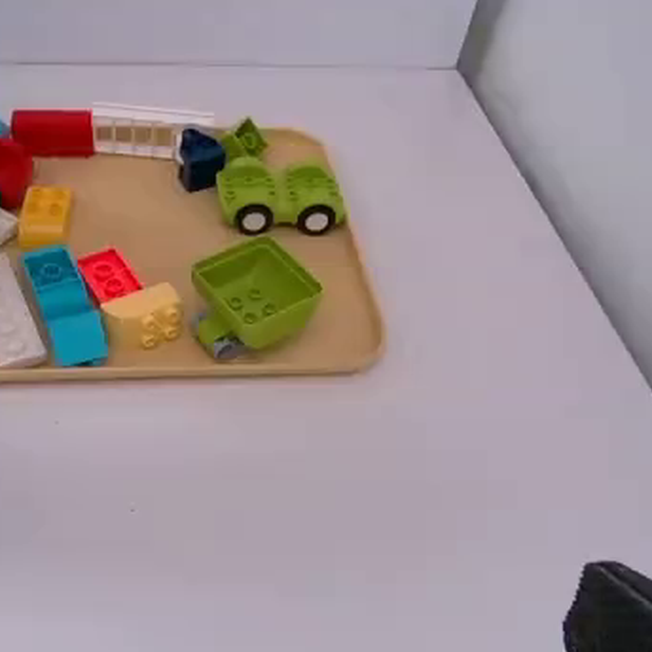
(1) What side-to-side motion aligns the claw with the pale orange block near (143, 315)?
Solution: Left 4.8 cm
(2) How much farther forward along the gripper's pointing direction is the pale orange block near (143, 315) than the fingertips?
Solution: 34.8 cm
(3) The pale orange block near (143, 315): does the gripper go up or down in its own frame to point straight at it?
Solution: Down
